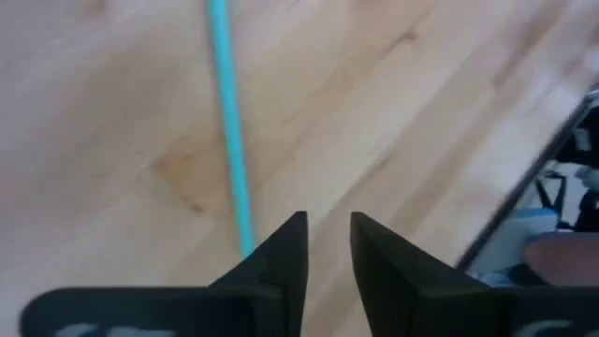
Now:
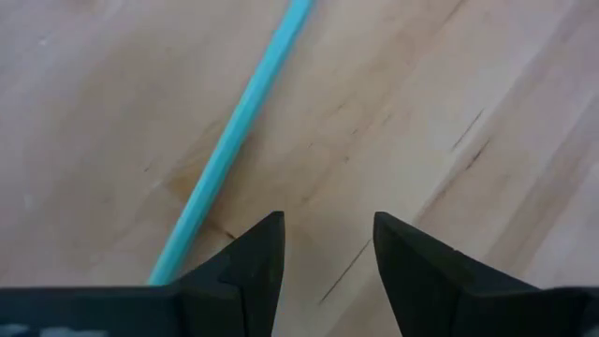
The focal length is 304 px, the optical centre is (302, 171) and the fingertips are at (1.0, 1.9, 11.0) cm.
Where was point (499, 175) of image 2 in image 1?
[402, 173]
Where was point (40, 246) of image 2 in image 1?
[41, 213]
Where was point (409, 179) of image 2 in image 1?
[337, 173]
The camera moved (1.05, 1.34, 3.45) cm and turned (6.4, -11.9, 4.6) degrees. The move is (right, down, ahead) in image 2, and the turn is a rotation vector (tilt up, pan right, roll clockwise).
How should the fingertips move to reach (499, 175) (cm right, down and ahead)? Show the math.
Same point in image 1: (402, 173)
Lens distortion: small
Corrected for the turn = (402, 173) rotated by (-6.4, 11.9, -4.6) degrees = (480, 197)
Shift in y = 197 - 175 = 22 px
Pixels from centre = 197 - 171 = 26 px
Depth = (focal length × move down - pixels from centre × move ahead) / shift = (304 × 1.34 - 26 × 3.45) / 22 = (407.36 - 89.7) / 22 = 317.66 / 22 = 14.4 cm
Right of the camera = (x - centre x) × depth / focal length = (499 - 302) × 14.4 / 304 = 9.3 cm
Down from the camera = (y - centre y) × depth / focal length = (175 - 171) × 14.4 / 304 = 0.2 cm
From the fingertips = (right, down, depth) - fingertips = (9.3, 0.2, 14.4) - (1.0, 1.9, 11.0) = (8.3, -1.7, 3.4) cm
If I closed now, would that point be between the fingertips? no
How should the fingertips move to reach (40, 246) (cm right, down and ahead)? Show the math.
Same point in image 1: (41, 213)
Lens distortion: small
Corrected for the turn = (41, 213) rotated by (-6.4, 11.9, -4.6) degrees = (136, 256)
Shift in x = 136 - 40 = 96 px
Pixels from centre = 136 - 302 = -166 px
Depth = (focal length × move right - pixels from centre × move ahead) / shift = (304 × 1.05 - (-166) × 3.45) / 96 = (319.2 - (-572.7)) / 96 = 891.9 / 96 = 9.3 cm
Right of the camera = (x - centre x) × depth / focal length = (40 - 302) × 9.3 / 304 = -8.0 cm
Down from the camera = (y - centre y) × depth / focal length = (246 - 171) × 9.3 / 304 = 2.3 cm
From the fingertips = (right, down, depth) - fingertips = (-8.0, 2.3, 9.3) - (1.0, 1.9, 11.0) = (-9.0, 0.4, -1.7) cm
If I closed now, would that point be between the fingertips? no
